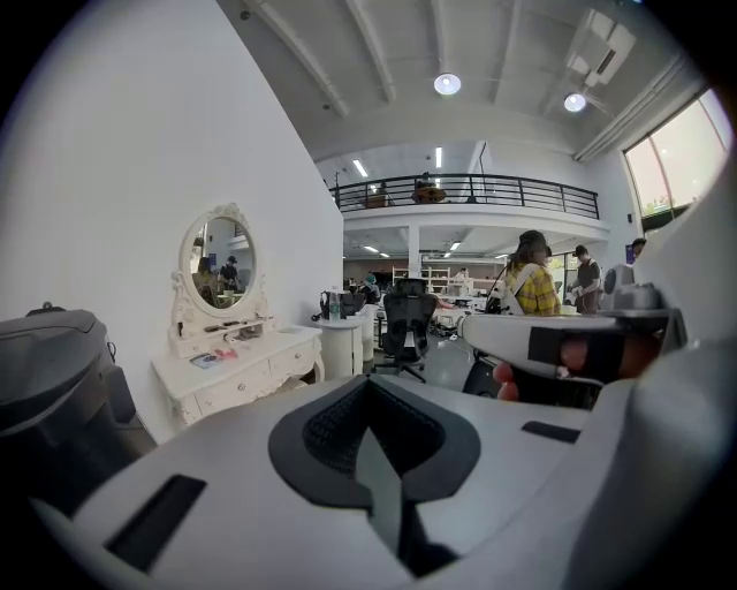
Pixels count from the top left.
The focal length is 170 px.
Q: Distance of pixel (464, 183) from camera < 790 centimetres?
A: yes
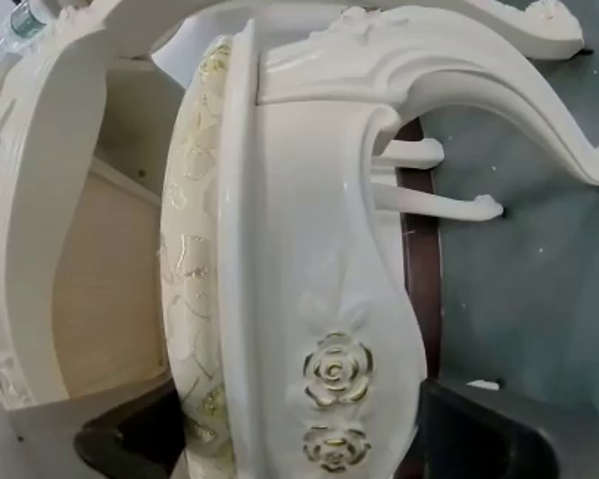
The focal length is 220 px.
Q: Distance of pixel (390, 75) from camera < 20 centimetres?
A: yes
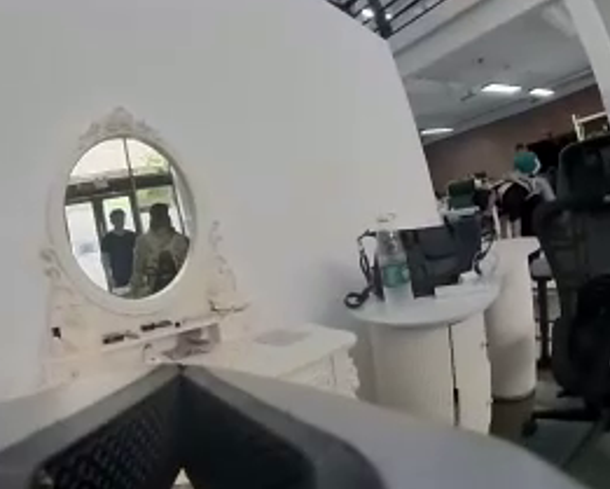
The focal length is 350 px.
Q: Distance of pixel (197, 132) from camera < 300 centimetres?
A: yes
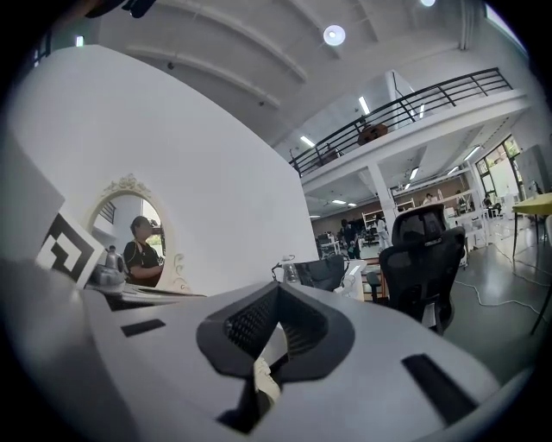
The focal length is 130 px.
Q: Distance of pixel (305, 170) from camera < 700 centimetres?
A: yes
